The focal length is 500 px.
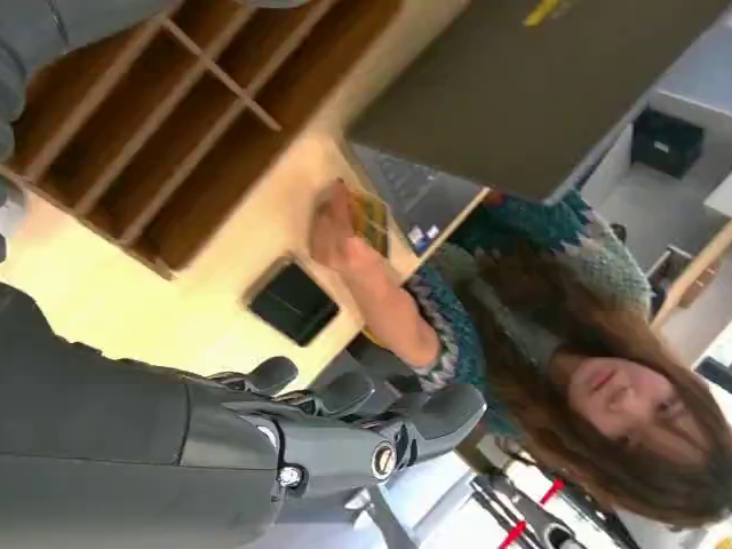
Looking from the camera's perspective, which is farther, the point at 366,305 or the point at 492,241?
the point at 492,241

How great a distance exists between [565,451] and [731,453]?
187mm

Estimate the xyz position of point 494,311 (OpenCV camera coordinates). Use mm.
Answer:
(211, 61, 830)

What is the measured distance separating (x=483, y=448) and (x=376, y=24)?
7.636ft

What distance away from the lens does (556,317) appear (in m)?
0.798

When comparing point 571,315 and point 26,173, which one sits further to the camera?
point 571,315

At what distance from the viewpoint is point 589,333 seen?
76.8 centimetres

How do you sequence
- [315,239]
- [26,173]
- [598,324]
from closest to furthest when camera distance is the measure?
[26,173] → [315,239] → [598,324]

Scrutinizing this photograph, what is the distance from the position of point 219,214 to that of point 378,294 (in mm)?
362

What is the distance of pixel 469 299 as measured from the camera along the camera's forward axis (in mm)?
846

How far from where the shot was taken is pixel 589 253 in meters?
0.781

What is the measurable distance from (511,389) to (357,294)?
0.319 m

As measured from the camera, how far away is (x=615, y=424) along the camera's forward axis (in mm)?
675

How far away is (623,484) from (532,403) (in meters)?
0.148

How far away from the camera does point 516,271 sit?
0.831 m

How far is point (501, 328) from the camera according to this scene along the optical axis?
821 millimetres

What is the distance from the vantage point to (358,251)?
498mm

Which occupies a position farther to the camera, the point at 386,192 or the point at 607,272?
the point at 607,272

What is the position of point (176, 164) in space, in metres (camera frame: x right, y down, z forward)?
(-0.096, -0.056, 0.245)

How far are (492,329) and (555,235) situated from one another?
0.179m

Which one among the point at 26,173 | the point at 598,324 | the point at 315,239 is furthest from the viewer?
the point at 598,324

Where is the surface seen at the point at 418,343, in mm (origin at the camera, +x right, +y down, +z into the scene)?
(75, 101, 726)

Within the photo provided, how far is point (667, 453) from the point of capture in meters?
0.644
